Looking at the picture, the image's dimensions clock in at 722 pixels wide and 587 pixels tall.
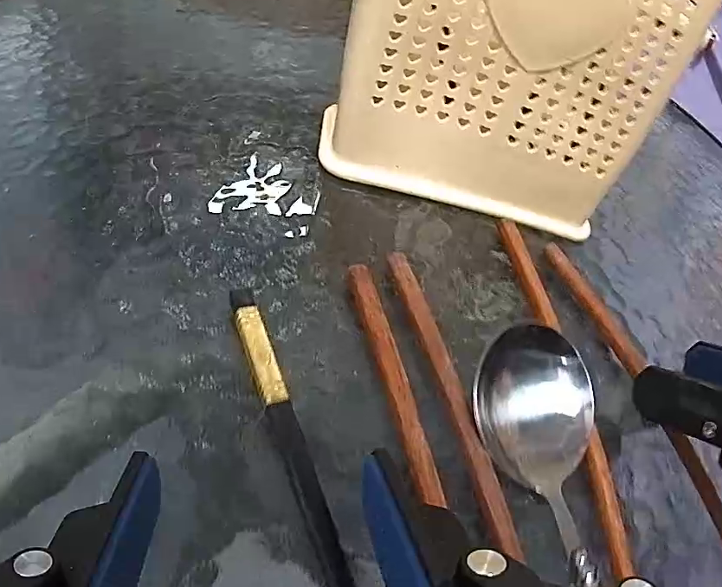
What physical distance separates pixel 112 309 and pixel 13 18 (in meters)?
0.298

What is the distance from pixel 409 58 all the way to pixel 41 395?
0.546 ft

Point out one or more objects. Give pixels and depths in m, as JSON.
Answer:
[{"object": "black chopstick", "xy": [308, 488], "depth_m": 0.131}]

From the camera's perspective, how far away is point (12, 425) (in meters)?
0.117

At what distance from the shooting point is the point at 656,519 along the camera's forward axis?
0.152 m

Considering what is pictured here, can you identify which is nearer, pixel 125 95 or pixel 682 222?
pixel 125 95

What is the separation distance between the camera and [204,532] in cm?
11.6

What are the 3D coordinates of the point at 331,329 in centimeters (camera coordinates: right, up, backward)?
(-0.9, -1.1, -16.9)

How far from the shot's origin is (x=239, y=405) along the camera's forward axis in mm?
142

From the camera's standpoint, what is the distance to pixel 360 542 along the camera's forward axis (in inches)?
4.92

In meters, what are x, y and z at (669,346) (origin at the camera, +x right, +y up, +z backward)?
(0.143, -0.021, -0.213)

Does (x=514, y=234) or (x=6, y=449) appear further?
(x=514, y=234)

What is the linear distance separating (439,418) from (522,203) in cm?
11.8

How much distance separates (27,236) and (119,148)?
0.063 m

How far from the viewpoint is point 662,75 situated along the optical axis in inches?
6.82

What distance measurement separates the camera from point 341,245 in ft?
0.641

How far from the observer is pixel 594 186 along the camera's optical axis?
0.219 m
